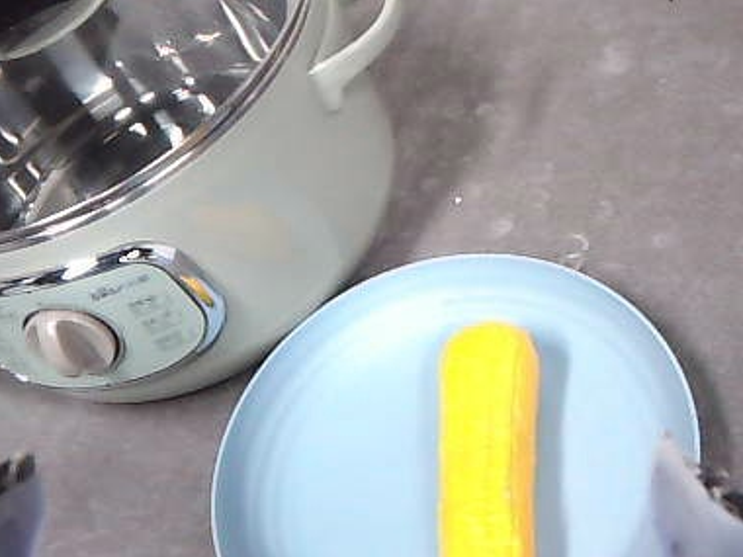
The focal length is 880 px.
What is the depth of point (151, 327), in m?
0.379
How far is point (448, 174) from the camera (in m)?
0.490
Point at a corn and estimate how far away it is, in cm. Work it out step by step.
Pixel: (489, 489)
Endpoints: (438, 490), (534, 490)
Span in the image = 534 - 438 = 96 px
Real span ~ 3.6 cm
Depth = focal length * real span / span in the image = 880 * 3.6 / 96 = 33.0 cm
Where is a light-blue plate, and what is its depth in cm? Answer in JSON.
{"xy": [321, 509], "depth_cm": 38.2}
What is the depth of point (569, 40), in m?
0.523
